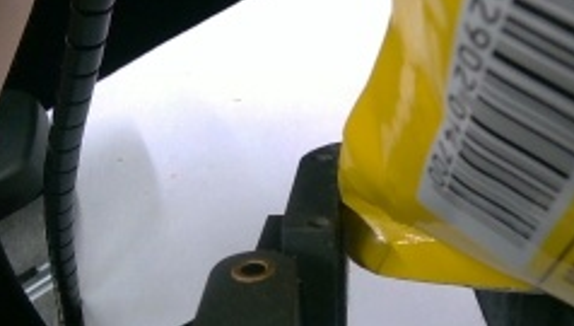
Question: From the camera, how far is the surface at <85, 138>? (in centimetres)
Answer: 37.2 centimetres

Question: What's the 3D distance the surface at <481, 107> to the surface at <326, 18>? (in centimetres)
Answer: 32.5 centimetres

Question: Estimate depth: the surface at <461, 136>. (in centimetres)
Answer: 5.8 centimetres

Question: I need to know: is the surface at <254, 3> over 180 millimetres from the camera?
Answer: yes

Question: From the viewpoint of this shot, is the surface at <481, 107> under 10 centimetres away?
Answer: yes

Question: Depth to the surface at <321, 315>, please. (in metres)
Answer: 0.082 metres

